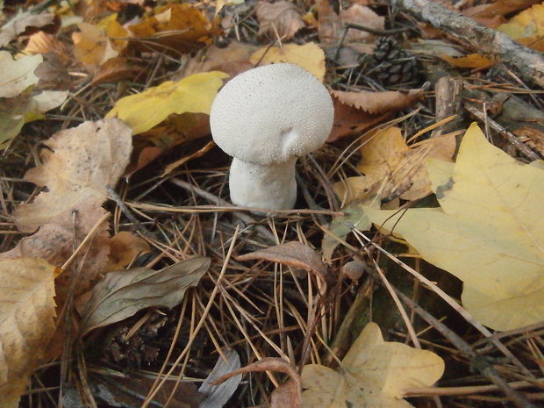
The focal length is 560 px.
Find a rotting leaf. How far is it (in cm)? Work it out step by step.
Pixel: (139, 291)
Edges: (83, 313), (209, 264)
Size in the image = sqrt((209 - 83)^2 + (313 - 264)^2) = 135 px
Actual size: about 4.6 cm
Depth = focal length * actual size / size in the image = 560 * 4.6 / 135 = 19.1 cm
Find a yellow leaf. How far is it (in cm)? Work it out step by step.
Pixel: (168, 100)
Edges: (106, 118), (227, 75)
Size in the image = sqrt((227 - 106)^2 + (118 - 75)^2) = 128 px
Actual size: about 5.5 cm
Depth = focal length * actual size / size in the image = 560 * 5.5 / 128 = 24.1 cm
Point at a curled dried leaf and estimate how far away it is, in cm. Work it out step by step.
Pixel: (293, 259)
Edges: (237, 256), (325, 267)
Size in the image = sqrt((325 - 237)^2 + (267 - 256)^2) = 89 px
Actual size: about 2.9 cm
Depth = focal length * actual size / size in the image = 560 * 2.9 / 89 = 18.2 cm
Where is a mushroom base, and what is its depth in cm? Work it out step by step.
Pixel: (263, 185)
Edges: (229, 182), (296, 188)
Size in the image = sqrt((296 - 229)^2 + (188 - 182)^2) = 67 px
Actual size: about 2.7 cm
Depth = focal length * actual size / size in the image = 560 * 2.7 / 67 = 22.6 cm
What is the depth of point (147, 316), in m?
0.192
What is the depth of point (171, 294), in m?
0.194
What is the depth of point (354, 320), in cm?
18.6
